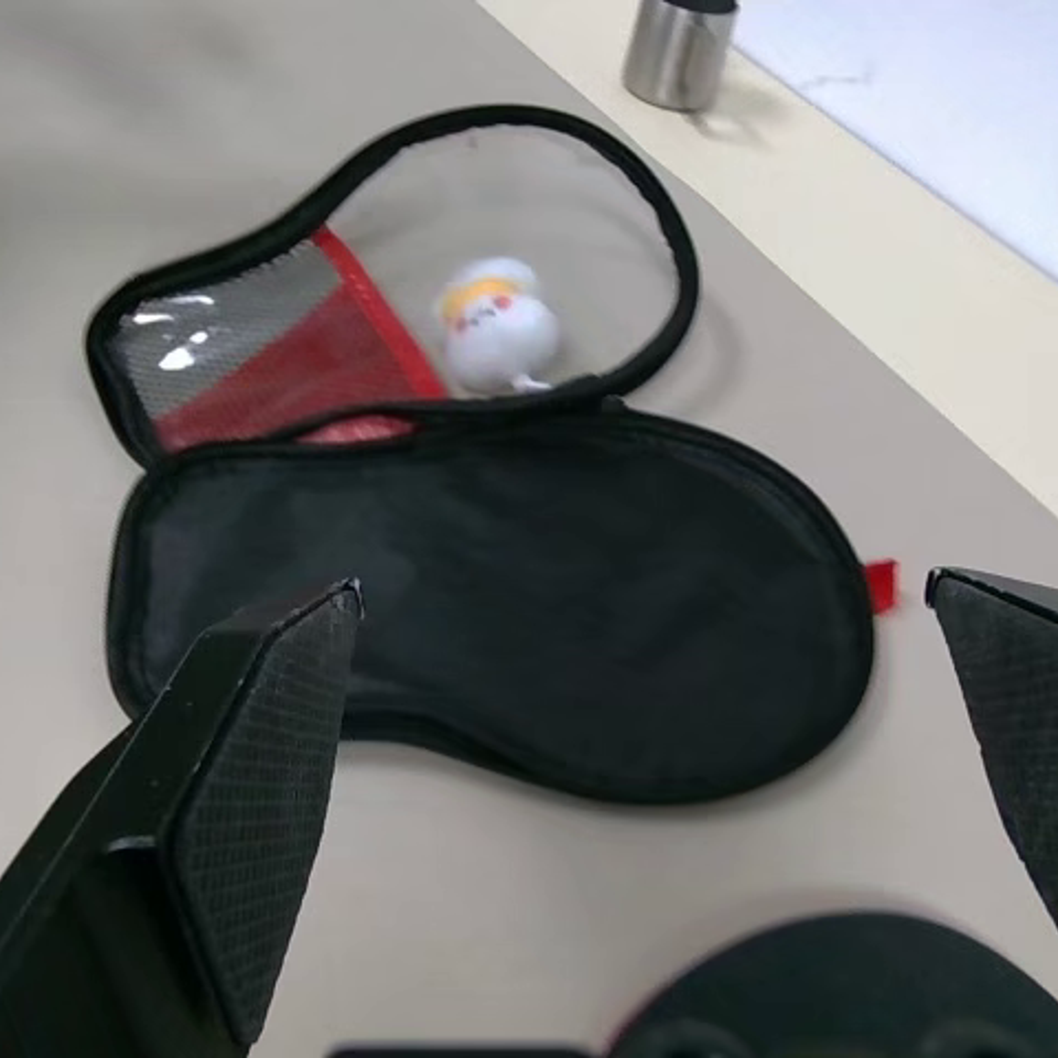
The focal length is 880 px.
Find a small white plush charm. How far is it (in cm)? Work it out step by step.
Pixel: (501, 331)
Opposite edges: (447, 328), (557, 323)
Apparent span = √((557 - 447)² + (328 - 323)²) = 110 px
Actual span ≈ 4.6 cm
Distance from the camera = focal length · actual span / apparent span = 880 · 4.6 / 110 = 36.8 cm
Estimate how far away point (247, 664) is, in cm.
7.4
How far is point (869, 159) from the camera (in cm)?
66.7
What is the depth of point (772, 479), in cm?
34.0
